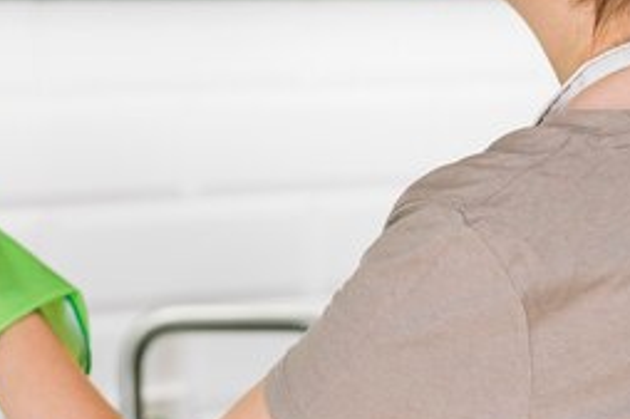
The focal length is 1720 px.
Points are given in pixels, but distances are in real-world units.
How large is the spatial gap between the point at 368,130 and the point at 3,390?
794 millimetres

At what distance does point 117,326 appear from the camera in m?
1.73

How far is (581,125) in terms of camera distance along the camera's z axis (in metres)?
1.05

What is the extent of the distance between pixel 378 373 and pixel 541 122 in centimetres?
20

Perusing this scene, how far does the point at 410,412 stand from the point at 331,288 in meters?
0.87

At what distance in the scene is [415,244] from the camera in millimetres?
1001

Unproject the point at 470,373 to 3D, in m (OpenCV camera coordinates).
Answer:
(0.09, 0.09, 0.99)

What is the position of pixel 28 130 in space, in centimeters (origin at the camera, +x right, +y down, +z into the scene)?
(-28, -8, 167)

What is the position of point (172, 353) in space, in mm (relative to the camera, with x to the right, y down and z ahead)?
(-148, 149, 1792)

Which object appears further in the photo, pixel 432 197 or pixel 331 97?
pixel 331 97

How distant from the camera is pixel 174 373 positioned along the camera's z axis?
1793mm

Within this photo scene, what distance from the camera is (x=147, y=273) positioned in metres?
1.75

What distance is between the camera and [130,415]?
1.59 m

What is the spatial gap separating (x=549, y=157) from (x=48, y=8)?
2.51 feet

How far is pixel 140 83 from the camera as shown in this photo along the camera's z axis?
1.72 m

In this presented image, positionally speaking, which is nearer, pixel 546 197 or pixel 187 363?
pixel 546 197

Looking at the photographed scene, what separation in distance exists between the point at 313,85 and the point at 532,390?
87cm

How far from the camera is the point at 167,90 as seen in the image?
174 centimetres

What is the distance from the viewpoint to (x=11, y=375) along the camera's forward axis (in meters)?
1.15

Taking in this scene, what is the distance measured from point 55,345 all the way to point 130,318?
1.87 ft

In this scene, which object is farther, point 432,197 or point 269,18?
point 269,18
